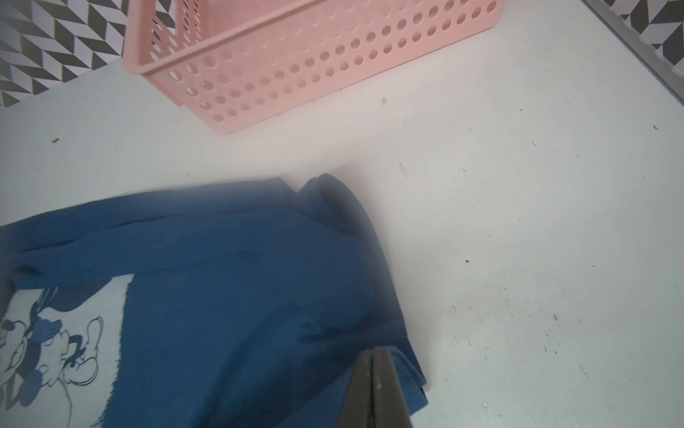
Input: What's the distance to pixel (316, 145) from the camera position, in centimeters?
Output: Looks like 23.5 centimeters.
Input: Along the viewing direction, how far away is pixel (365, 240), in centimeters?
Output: Pixel (365, 240) sits about 18.4 centimeters away.
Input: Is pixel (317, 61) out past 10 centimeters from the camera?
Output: Yes.
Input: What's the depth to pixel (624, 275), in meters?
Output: It's roughly 0.161 meters from the lens.
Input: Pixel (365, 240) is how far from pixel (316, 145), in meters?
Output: The distance is about 0.107 meters.
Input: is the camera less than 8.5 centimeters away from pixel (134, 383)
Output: No.
